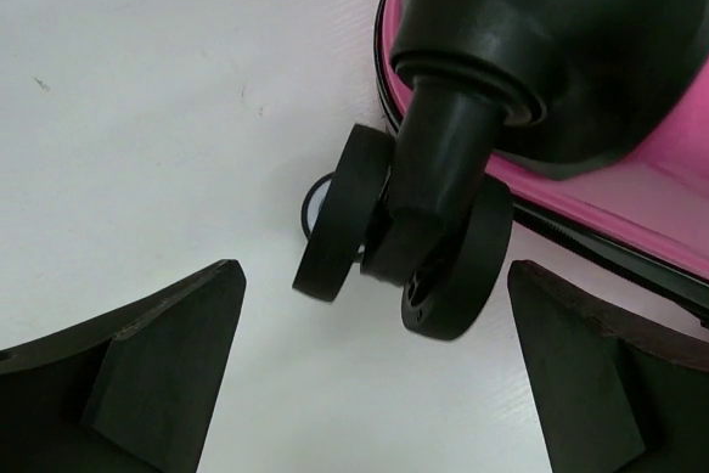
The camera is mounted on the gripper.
Which way is the black wheel near <446, 294> from the gripper, left or right? Right
